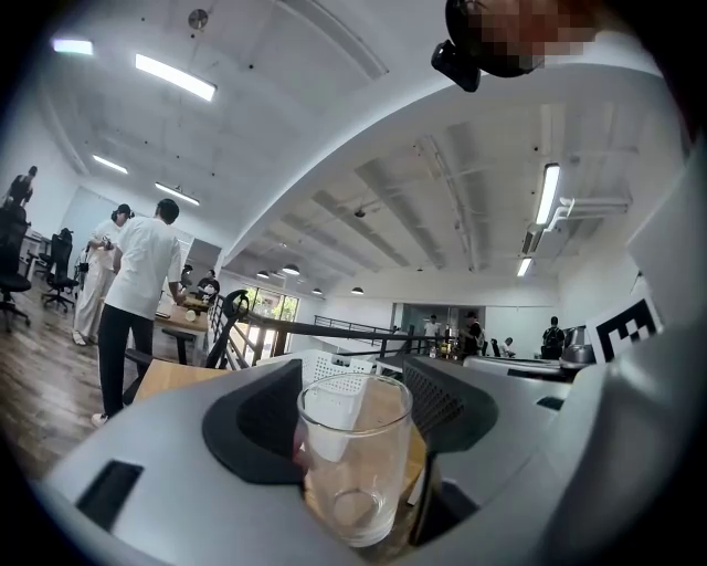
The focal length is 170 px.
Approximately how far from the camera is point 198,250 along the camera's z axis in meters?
3.82

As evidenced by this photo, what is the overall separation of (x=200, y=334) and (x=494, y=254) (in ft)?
21.23

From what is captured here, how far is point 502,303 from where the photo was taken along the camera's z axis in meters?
4.41

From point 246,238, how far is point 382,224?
136.22 inches

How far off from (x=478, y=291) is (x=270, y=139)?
23.410ft

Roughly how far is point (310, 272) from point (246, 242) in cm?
502.6

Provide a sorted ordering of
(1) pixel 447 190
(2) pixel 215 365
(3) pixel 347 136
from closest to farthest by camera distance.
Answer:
(2) pixel 215 365 → (3) pixel 347 136 → (1) pixel 447 190

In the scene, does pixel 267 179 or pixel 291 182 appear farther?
pixel 267 179

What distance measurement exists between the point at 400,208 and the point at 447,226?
133.6 centimetres

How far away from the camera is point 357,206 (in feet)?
12.86

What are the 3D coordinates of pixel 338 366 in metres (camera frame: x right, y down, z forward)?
(-0.051, 0.345, 0.613)

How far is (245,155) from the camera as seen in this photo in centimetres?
256.4

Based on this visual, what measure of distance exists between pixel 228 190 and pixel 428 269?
7.35m

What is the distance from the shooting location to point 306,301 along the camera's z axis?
7.75 meters

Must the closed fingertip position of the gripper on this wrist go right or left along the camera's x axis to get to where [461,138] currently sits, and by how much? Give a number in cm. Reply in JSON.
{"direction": "right", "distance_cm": 146.1}

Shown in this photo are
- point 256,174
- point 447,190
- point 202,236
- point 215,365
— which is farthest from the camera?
point 202,236

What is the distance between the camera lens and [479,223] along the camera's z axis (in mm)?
3125

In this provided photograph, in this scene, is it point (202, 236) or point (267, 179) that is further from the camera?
point (202, 236)

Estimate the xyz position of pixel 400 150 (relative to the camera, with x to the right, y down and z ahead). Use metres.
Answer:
(0.775, -2.040, 2.205)

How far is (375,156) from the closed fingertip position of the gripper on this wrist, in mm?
1221

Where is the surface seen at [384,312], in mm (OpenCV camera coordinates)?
(1444, 1430, 7041)

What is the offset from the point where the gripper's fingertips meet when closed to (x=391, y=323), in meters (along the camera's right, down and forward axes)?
(1.661, 1.787, 6.602)

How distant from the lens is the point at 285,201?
1.59m

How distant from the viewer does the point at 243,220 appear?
4875 mm

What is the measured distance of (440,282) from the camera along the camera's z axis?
6007mm

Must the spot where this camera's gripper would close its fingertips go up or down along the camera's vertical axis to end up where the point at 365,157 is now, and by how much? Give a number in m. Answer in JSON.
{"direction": "up", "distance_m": 0.876}

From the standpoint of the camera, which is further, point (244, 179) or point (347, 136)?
point (244, 179)
